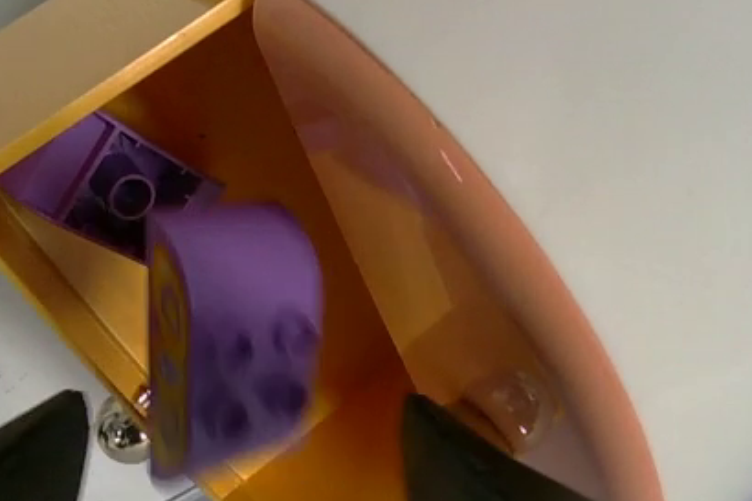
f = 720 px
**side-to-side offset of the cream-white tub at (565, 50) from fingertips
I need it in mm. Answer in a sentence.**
Taken left-right from the claw, the cream-white tub at (565, 50) is located 55 mm to the right.

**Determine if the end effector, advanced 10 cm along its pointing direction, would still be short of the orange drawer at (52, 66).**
No.

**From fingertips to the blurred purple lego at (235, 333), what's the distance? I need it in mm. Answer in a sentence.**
From the fingertips, the distance to the blurred purple lego at (235, 333) comes to 23 mm.

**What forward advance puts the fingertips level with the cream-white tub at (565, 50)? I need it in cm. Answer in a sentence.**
Measured along the approach axis, the fingertips are short of the cream-white tub at (565, 50) by 2.9 cm.

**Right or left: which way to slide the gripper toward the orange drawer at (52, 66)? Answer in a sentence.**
The side of the gripper that the orange drawer at (52, 66) is on is the left.

